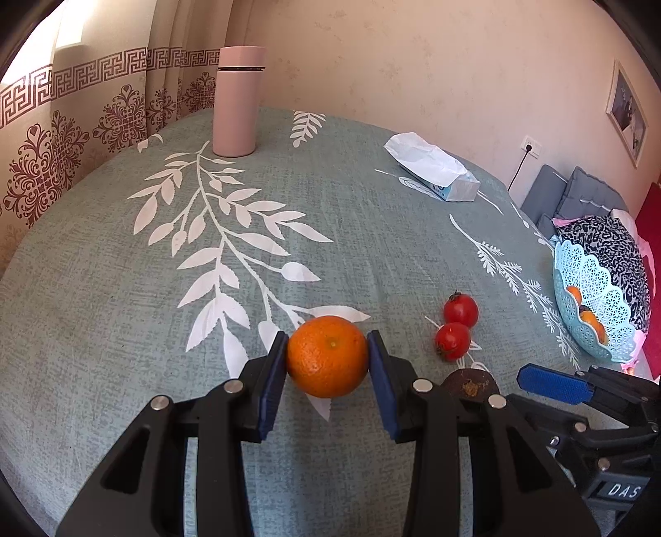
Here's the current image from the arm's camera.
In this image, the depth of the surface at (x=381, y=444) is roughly 11 cm.
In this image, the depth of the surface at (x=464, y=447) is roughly 11 cm.
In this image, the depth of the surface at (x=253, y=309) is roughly 16 cm.
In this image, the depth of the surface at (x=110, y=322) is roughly 12 cm.
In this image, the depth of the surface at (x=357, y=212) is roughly 27 cm.
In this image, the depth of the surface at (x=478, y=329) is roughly 19 cm.
